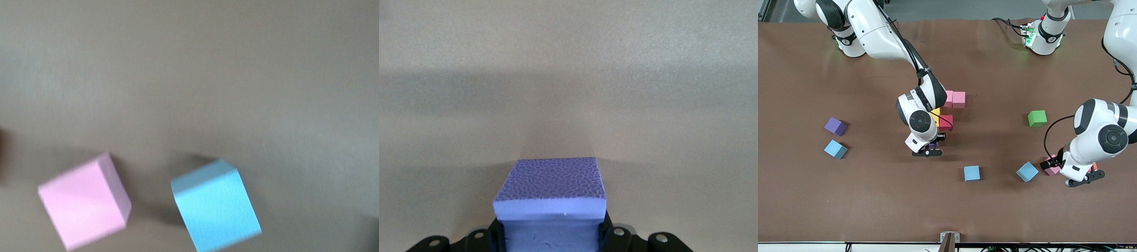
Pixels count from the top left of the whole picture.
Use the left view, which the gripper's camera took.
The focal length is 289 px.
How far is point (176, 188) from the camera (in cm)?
26.9
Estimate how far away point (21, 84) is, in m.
0.299
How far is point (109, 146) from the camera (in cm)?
30.6
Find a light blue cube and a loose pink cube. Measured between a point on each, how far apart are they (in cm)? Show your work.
Light blue cube: pixel (217, 208), depth ≈ 25.0 cm
Loose pink cube: pixel (85, 202), depth ≈ 25.5 cm
Difference in the image plane ≈ 11.5 cm
Depth difference = 25.5 - 25.0 = 0.5 cm
Distance = √(difference in the image plane² + depth difference²) = √(11.5² + 0.5²) = 11.5 cm
